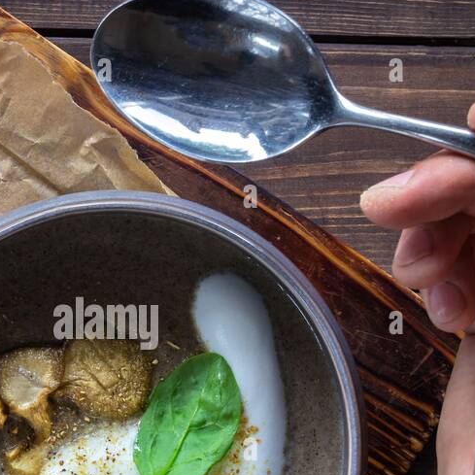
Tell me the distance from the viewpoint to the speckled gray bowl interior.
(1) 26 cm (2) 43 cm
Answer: (2)
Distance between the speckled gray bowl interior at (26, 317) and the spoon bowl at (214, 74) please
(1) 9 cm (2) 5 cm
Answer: (1)
